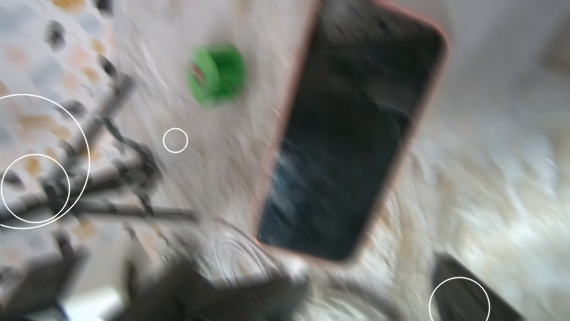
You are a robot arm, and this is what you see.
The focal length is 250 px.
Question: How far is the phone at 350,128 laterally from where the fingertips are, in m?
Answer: Right by 0.017 meters.

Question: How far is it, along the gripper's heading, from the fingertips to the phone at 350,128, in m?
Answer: 0.056 meters.

